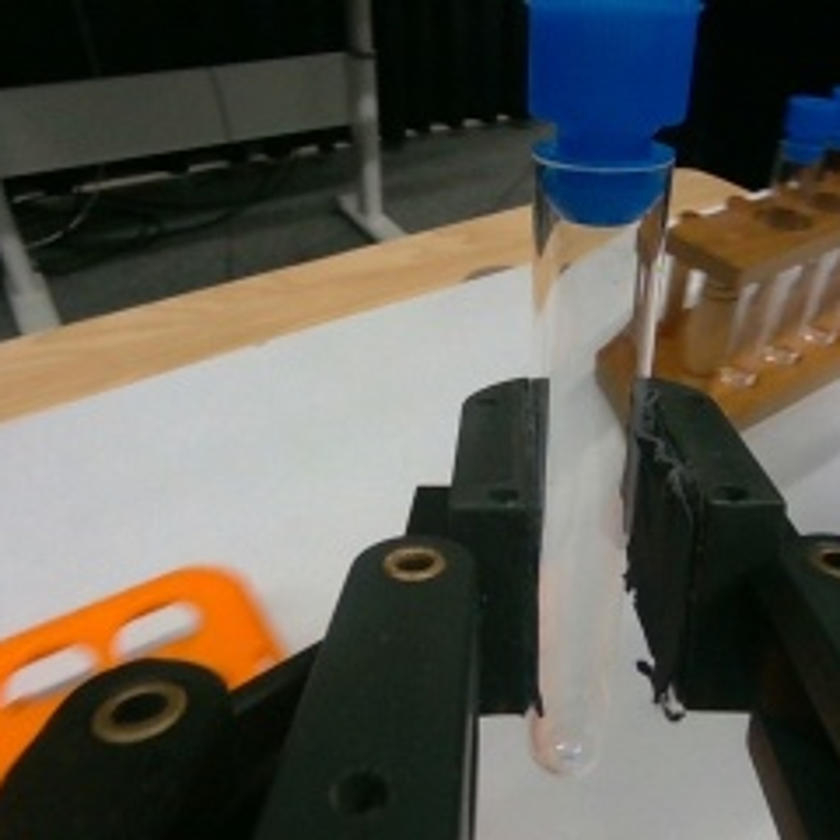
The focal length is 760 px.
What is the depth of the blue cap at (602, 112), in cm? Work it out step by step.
True span ≈ 1.2 cm
Edges: (533, 112), (684, 112)
Span in the image = 684 - 533 = 151 px
Depth = focal length × true span / span in the image = 760 × 1.2 / 151 = 6.0 cm
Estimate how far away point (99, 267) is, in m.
1.607
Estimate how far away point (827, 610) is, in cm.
6.5
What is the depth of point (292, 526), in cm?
26.2
